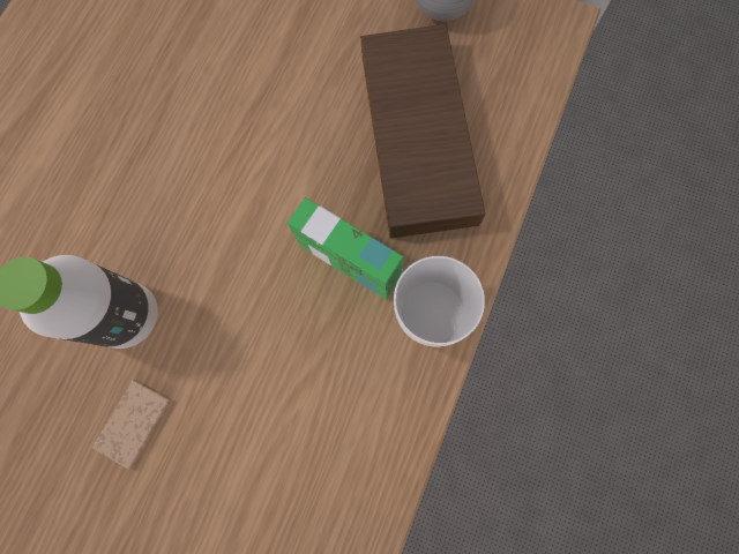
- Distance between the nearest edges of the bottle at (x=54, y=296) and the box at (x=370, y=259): 0.118 meters
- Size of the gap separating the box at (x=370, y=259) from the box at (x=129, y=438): 0.147 meters
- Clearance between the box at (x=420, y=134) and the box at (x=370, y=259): 0.021 meters
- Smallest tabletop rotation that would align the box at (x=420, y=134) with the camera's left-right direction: 82°
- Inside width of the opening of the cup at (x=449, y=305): 0.056 meters
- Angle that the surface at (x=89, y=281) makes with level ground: 59°
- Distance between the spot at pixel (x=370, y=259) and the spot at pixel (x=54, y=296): 0.184 meters
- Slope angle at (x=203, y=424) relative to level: 0°
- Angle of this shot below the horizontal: 76°
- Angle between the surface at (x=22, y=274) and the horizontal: 0°
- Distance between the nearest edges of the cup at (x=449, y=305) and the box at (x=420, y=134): 0.034 meters
